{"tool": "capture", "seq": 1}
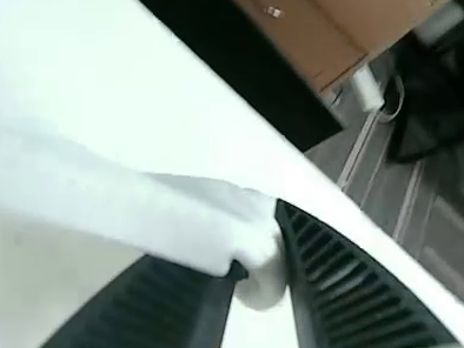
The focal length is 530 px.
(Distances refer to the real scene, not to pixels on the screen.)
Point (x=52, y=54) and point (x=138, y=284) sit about 28.7 centimetres from each other.
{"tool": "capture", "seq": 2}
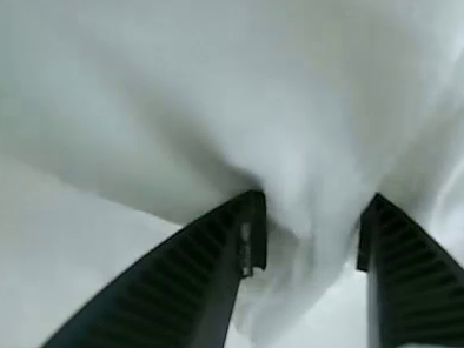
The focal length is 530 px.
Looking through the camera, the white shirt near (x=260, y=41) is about 12.9 centimetres away.
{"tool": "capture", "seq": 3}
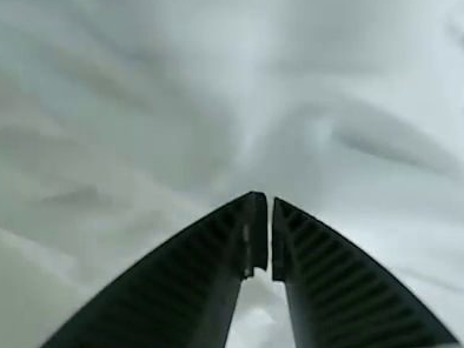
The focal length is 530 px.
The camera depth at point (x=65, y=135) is 16.9 centimetres.
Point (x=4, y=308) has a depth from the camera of 21.2 centimetres.
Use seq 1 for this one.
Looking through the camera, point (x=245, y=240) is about 11.8 centimetres away.
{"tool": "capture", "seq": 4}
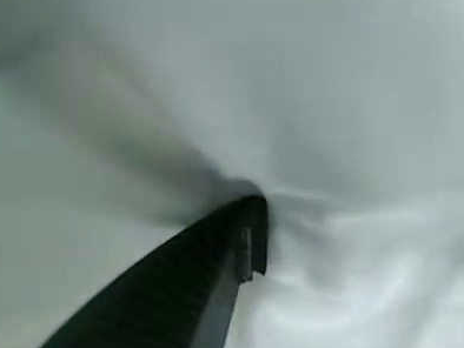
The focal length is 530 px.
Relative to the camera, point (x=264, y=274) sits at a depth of 13.5 centimetres.
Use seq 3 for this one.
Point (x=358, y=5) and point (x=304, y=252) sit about 7.5 centimetres from each other.
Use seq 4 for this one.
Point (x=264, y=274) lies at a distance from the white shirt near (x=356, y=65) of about 6.3 centimetres.
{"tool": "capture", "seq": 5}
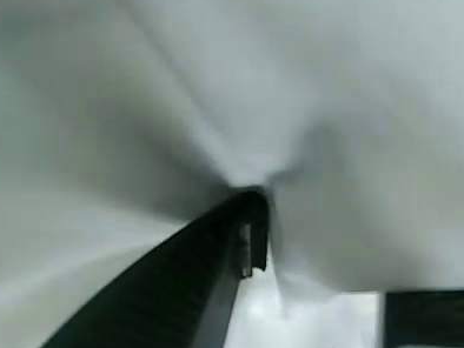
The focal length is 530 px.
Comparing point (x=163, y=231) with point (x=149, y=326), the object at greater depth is point (x=163, y=231).
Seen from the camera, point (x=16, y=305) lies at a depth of 17.7 centimetres.
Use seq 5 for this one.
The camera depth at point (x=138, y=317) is 9.3 centimetres.
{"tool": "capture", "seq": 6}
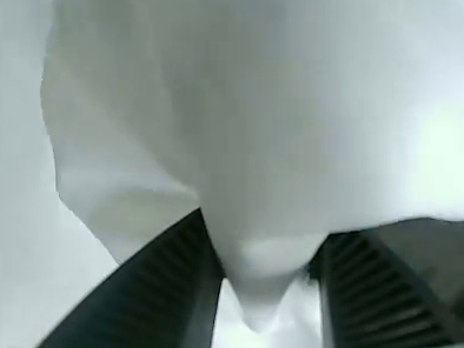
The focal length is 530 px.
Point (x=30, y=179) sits 26.9 centimetres from the camera.
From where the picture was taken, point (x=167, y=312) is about 9.6 centimetres away.
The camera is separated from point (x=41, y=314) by 28.2 centimetres.
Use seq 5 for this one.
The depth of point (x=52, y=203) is 13.9 centimetres.
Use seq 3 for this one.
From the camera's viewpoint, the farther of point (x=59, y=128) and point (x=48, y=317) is point (x=48, y=317).
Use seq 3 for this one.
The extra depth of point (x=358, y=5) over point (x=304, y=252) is 3.3 centimetres.
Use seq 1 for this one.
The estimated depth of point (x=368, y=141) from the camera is 165.4 centimetres.
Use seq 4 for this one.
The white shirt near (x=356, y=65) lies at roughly 9.4 centimetres from the camera.
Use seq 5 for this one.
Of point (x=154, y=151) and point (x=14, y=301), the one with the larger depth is point (x=14, y=301).
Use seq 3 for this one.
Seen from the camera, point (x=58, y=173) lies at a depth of 17.5 centimetres.
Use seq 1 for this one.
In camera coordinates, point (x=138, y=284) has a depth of 10.5 centimetres.
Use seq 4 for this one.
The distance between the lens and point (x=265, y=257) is 13.2 centimetres.
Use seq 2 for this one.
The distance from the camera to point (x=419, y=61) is 12.2 centimetres.
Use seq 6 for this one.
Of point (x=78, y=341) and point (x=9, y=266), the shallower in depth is point (x=78, y=341).
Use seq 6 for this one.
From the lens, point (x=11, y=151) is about 26.5 centimetres away.
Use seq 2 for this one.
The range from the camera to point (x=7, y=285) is 15.9 centimetres.
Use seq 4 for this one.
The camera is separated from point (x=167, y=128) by 11.2 centimetres.
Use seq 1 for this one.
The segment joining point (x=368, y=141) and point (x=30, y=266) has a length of 147.9 centimetres.
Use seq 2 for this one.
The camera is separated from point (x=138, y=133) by 14.0 centimetres.
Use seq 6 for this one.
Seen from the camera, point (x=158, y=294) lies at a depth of 9.9 centimetres.
